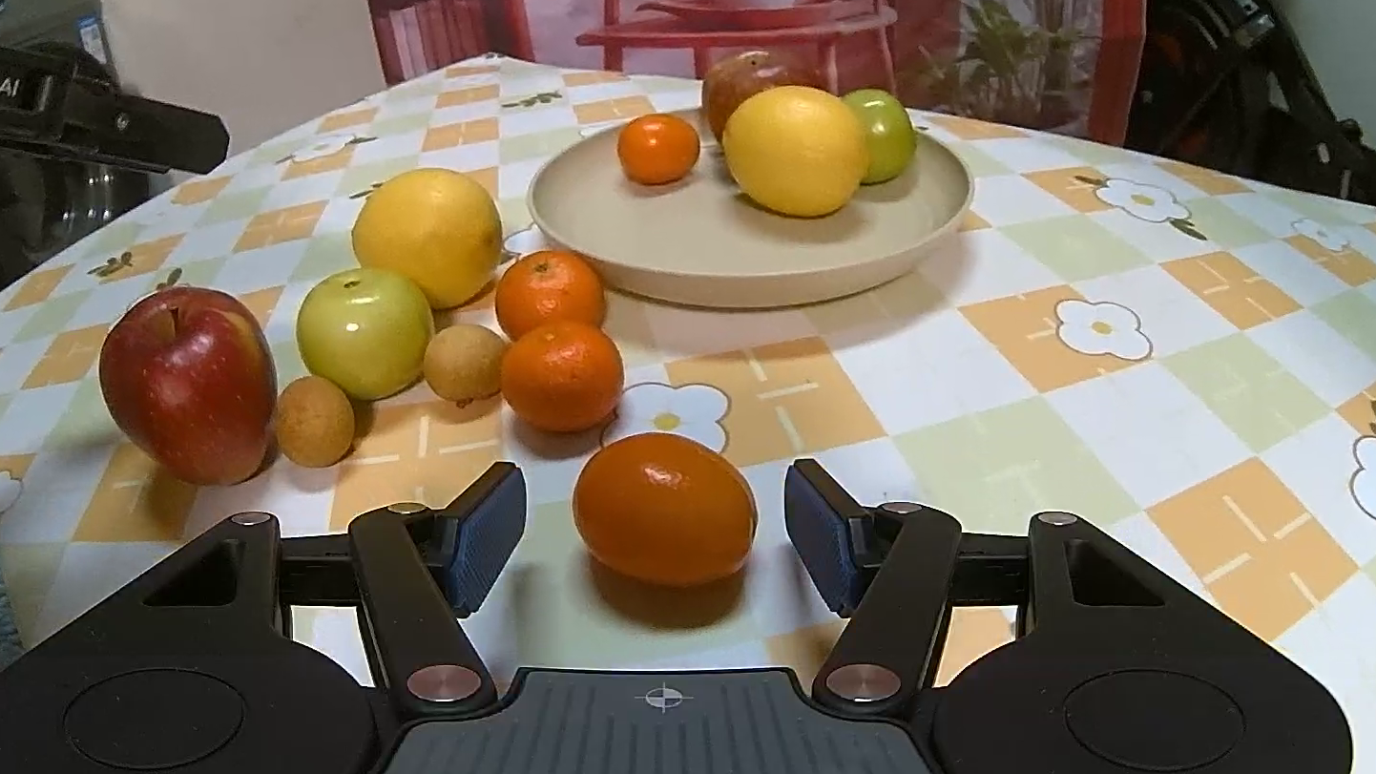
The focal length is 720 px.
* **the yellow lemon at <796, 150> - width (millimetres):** 63
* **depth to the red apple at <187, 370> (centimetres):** 18
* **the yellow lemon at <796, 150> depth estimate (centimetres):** 28
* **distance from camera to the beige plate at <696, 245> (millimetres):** 304
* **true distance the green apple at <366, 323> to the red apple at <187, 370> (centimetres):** 6
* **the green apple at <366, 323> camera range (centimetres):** 22
